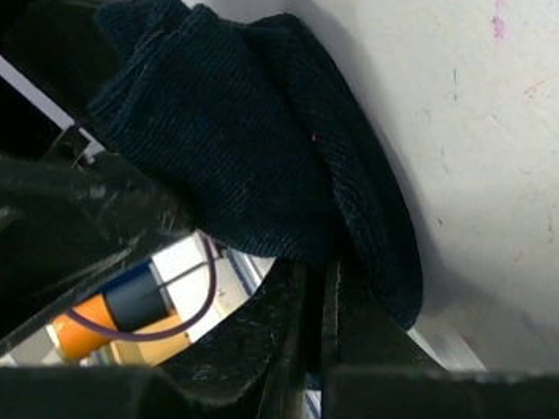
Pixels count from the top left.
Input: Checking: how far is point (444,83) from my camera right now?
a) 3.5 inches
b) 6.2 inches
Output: a) 3.5 inches
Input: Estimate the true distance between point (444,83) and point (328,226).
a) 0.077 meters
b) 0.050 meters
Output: b) 0.050 meters
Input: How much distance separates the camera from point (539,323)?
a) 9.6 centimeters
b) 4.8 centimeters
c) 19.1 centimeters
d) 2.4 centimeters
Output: a) 9.6 centimeters
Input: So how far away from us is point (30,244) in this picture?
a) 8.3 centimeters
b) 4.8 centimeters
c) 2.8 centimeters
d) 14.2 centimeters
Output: d) 14.2 centimeters
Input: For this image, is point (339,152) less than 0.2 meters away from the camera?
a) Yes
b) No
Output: a) Yes
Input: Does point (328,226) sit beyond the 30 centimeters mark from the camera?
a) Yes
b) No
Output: b) No
